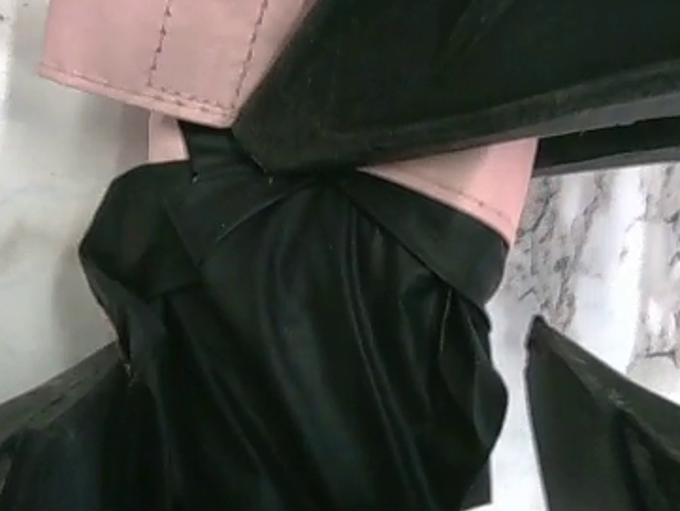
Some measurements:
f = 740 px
(1) Roughly how far is pixel column 262, row 264 from pixel column 123, row 428 in the actual scene? No need to be exact.
Solution: 4cm
(2) Roughly how far is pixel column 142, row 383 from pixel column 407, row 287 in the actual scene? No need to be exact.
Solution: 4cm
(3) Roughly how far is pixel column 341, row 10 from pixel column 210, row 306 in the actual scene? No need to be exact.
Solution: 5cm
(4) Which object lies further away from the lens, pixel column 517, row 419 or pixel column 341, row 10?
Solution: Pixel column 517, row 419
(5) What distance separates pixel column 142, row 383 from the camera? No need to be exact.
Solution: 11cm
(6) Please tell me the depth of pixel column 262, row 264 as seen from the camera. No need to be exact.
Solution: 11cm
